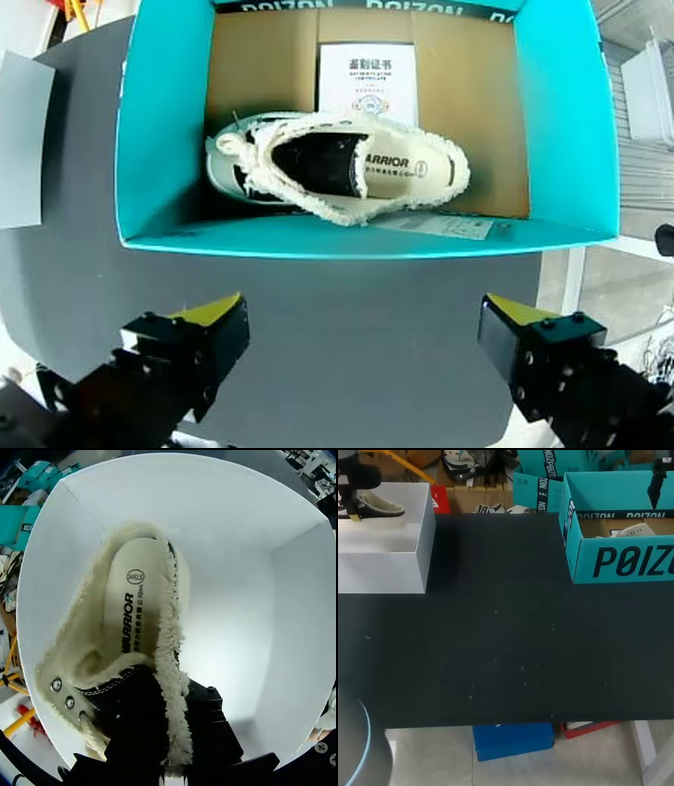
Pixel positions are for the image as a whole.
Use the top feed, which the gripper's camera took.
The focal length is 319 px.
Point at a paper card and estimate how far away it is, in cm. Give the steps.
Position in the image: (367, 80)
Edges: (318, 83), (416, 83)
Size in the image = 416 - 318 = 98 px
Real size ≈ 11.2 cm
Distance = focal length * real size / size in the image = 319 * 11.2 / 98 = 36.5 cm
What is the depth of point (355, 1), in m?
0.327
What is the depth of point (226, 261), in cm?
34.9
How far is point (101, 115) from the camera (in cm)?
34.5
